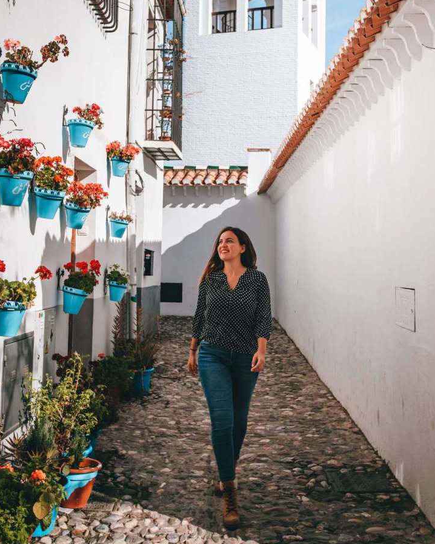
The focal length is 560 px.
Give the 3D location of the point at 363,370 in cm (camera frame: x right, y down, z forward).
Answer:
(148, 100, 569)

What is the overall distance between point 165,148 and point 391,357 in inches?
259

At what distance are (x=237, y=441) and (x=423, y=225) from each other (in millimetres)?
2076

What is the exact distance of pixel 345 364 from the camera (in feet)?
21.8

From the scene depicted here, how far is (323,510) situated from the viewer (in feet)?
13.0

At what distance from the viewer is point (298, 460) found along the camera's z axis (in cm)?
501

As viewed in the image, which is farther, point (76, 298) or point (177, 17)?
point (177, 17)

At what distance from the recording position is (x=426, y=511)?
3746 mm

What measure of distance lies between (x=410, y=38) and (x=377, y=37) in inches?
14.8

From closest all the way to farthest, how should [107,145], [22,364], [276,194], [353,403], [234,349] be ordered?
1. [234,349]
2. [22,364]
3. [353,403]
4. [107,145]
5. [276,194]

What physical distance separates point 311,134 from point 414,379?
4.90 metres

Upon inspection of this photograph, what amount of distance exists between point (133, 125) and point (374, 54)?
4.93m

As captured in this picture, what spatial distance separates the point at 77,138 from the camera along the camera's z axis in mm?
5839

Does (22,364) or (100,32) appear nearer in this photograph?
(22,364)

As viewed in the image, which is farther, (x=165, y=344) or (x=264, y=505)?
(x=165, y=344)

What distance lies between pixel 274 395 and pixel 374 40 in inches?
184

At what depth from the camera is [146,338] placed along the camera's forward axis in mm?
8403

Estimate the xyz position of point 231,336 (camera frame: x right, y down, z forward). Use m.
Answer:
(0.10, 0.45, 3.96)

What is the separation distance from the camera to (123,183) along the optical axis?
28.0 feet

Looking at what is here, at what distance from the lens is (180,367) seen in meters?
9.32

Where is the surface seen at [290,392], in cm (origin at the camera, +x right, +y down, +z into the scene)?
(100, 165, 767)

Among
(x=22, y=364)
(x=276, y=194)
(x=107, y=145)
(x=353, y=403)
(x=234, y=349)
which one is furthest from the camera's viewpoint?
(x=276, y=194)

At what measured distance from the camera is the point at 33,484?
322cm
